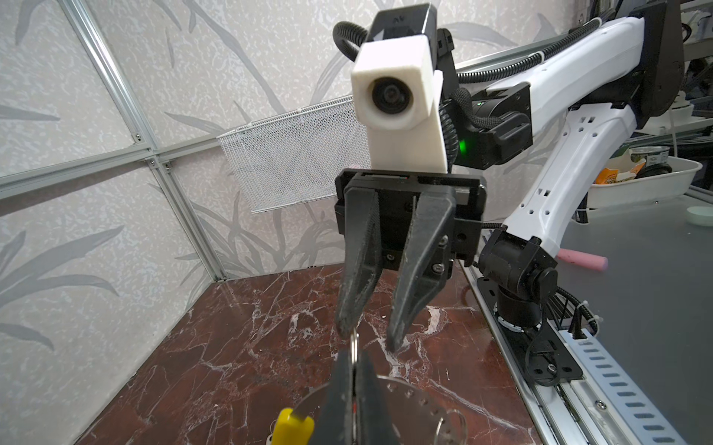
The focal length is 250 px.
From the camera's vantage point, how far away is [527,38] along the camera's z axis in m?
0.516

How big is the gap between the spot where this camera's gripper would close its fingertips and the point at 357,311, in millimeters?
41

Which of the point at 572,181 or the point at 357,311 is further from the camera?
the point at 572,181

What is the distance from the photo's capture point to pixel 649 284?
413 millimetres

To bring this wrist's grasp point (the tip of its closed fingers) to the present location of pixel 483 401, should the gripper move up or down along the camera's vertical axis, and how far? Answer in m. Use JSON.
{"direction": "down", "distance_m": 0.173}

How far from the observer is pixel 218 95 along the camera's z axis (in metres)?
0.611

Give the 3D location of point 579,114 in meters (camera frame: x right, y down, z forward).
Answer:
(0.305, -0.136, 0.339)

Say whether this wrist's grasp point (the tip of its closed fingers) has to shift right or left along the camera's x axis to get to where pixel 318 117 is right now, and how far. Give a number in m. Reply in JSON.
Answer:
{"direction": "left", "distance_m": 0.085}

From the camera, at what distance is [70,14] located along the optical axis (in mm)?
534

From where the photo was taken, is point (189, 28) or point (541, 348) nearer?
point (541, 348)

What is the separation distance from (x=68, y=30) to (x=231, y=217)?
0.494 metres

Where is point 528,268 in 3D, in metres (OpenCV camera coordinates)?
(0.227, 0.057, 0.328)

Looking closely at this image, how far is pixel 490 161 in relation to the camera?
23.5 cm

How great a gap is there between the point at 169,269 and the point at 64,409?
306 millimetres

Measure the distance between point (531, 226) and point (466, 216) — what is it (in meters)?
0.242

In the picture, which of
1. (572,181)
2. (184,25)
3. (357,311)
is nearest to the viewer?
(357,311)

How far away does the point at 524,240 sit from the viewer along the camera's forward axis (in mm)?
339

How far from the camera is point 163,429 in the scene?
401 millimetres

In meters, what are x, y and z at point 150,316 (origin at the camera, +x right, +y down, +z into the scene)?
(-0.502, 0.218, 0.612)

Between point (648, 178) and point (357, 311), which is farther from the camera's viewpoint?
point (648, 178)

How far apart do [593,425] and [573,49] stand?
394 millimetres

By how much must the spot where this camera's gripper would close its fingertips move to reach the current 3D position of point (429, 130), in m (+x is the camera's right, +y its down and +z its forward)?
(0.042, -0.098, 0.044)

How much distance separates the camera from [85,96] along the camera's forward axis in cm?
54.8

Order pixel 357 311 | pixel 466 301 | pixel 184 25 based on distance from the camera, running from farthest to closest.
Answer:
1. pixel 184 25
2. pixel 466 301
3. pixel 357 311

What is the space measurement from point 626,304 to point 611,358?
0.374 feet

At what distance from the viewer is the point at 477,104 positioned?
0.836ft

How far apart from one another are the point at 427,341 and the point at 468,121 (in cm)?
33.9
